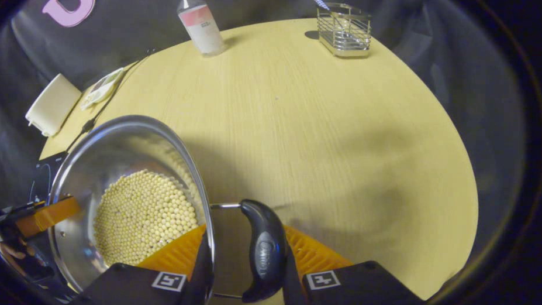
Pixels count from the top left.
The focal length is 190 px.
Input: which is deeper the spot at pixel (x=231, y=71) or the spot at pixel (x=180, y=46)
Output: the spot at pixel (x=180, y=46)
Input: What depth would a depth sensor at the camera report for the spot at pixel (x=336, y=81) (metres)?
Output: 0.253 meters
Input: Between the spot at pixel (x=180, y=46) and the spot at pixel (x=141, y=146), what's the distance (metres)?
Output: 0.435 meters
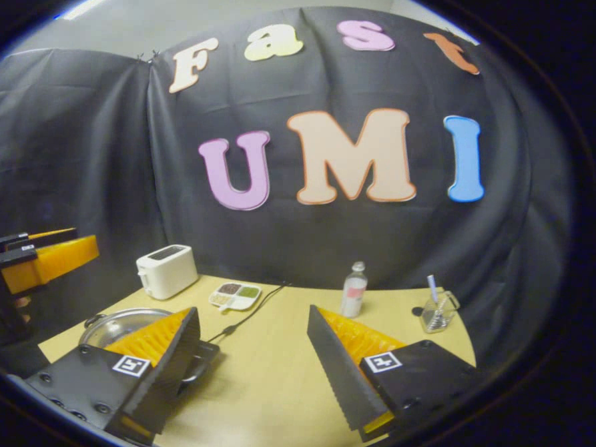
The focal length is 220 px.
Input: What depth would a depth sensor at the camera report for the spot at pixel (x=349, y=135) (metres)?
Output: 0.582 meters
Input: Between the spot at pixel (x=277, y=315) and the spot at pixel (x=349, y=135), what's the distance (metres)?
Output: 0.641 meters
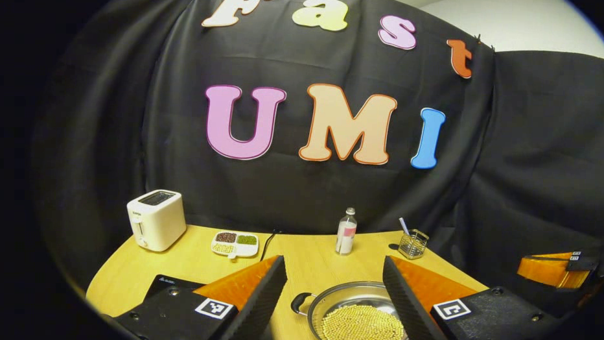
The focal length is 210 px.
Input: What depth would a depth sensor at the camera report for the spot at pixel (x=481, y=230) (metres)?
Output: 0.694 meters
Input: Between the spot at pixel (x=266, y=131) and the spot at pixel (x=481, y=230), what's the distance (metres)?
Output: 1.113 meters
